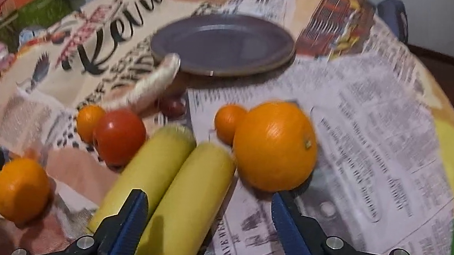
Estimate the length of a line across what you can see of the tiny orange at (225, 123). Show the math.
Actual size ≈ 3.3 cm
Edge pixels: (219, 139), (235, 103)
Size in pixels = √((235 - 219)² + (139 - 103)²) = 39 px
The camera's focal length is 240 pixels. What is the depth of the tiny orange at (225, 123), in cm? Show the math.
Distance from the camera = focal length · actual size / size in pixels = 240 · 3.3 / 39 = 20.3 cm
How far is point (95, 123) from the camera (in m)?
0.21
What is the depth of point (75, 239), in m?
0.15
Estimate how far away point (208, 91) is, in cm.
26.0
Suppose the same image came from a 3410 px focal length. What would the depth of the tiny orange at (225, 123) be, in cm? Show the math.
Distance from the camera = focal length · actual size / size in pixels = 3410 · 3.3 / 39 = 288.5 cm
